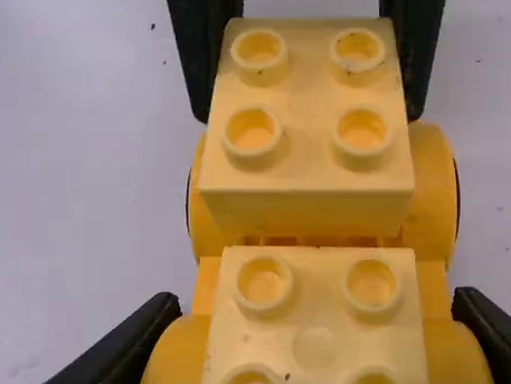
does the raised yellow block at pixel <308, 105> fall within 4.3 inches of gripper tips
yep

